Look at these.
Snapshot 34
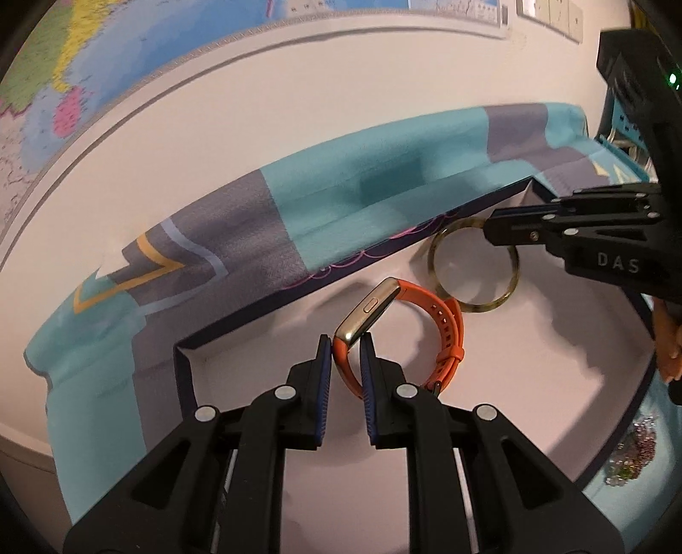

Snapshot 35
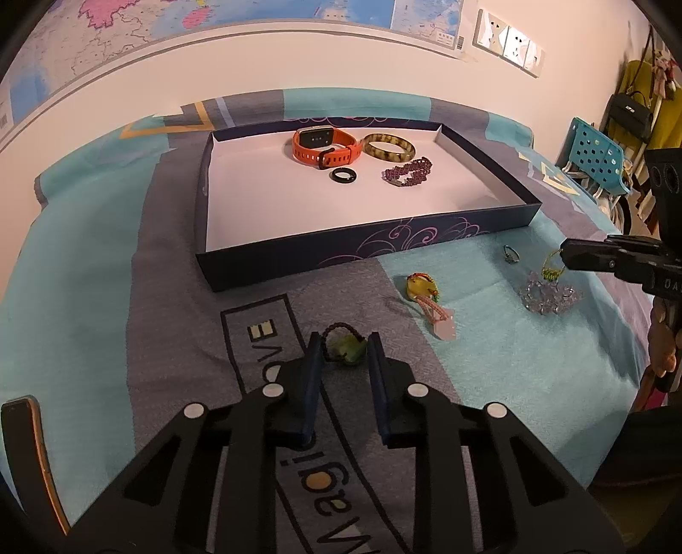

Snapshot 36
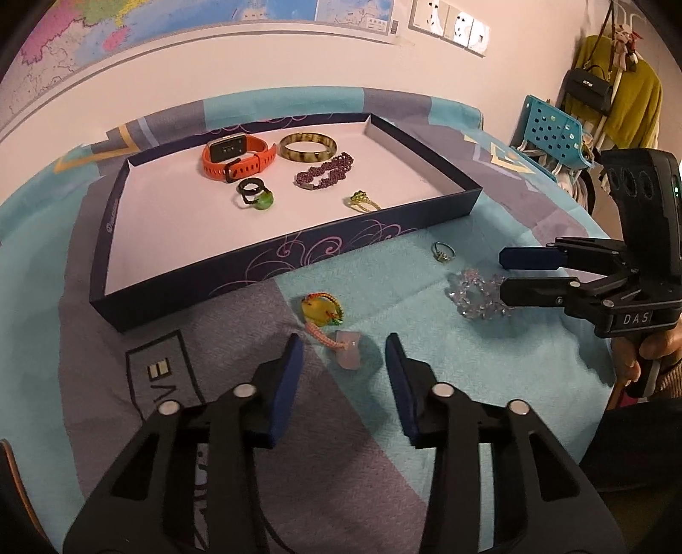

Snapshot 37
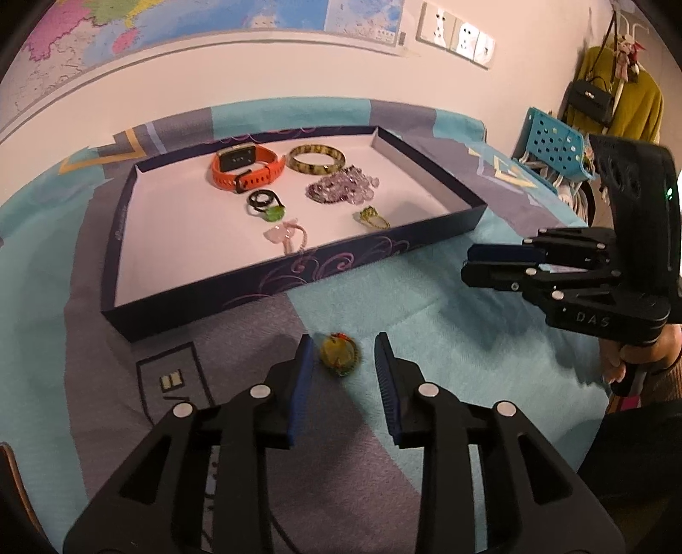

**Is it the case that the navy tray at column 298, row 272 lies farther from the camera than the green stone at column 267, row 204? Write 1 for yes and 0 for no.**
0

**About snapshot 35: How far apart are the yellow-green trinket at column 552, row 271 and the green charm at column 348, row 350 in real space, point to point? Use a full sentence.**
From the yellow-green trinket at column 552, row 271 to the green charm at column 348, row 350 it is 15.6 cm.

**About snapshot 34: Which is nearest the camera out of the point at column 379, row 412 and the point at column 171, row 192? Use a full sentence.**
Between the point at column 379, row 412 and the point at column 171, row 192, the lens is nearest to the point at column 379, row 412.

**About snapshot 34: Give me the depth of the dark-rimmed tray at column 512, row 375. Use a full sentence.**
The estimated depth of the dark-rimmed tray at column 512, row 375 from the camera is 12.2 cm.

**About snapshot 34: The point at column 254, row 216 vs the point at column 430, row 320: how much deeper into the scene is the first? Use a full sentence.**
From the camera, the point at column 254, row 216 is more distant than the point at column 430, row 320 by 5.4 cm.

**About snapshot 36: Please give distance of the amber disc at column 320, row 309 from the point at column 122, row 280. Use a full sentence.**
As the crow flies, the amber disc at column 320, row 309 to the point at column 122, row 280 is 13.7 cm.

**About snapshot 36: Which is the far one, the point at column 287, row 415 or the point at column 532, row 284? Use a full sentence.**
Between the point at column 532, row 284 and the point at column 287, row 415, the one that lies farther from the camera is the point at column 532, row 284.

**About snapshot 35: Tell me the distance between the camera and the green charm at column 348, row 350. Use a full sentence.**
In camera coordinates, the green charm at column 348, row 350 has a depth of 12.5 cm.

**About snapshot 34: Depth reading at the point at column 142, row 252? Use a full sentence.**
The point at column 142, row 252 lies at roughly 17.3 cm from the camera.

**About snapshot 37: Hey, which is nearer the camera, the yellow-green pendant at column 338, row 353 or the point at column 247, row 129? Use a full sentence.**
For the yellow-green pendant at column 338, row 353 versus the point at column 247, row 129, closer to the camera is the yellow-green pendant at column 338, row 353.

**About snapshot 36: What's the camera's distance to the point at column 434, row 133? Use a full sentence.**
Seen from the camera, the point at column 434, row 133 lies at a depth of 36.3 cm.

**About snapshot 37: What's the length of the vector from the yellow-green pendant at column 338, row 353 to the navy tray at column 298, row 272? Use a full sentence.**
A straight line from the yellow-green pendant at column 338, row 353 to the navy tray at column 298, row 272 would be 5.2 cm long.

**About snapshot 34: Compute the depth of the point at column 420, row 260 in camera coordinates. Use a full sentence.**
Seen from the camera, the point at column 420, row 260 lies at a depth of 16.7 cm.

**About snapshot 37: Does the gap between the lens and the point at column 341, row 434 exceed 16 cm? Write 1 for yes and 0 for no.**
0

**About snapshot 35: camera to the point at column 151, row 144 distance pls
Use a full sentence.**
From where the picture was taken, the point at column 151, row 144 is about 25.5 cm away.

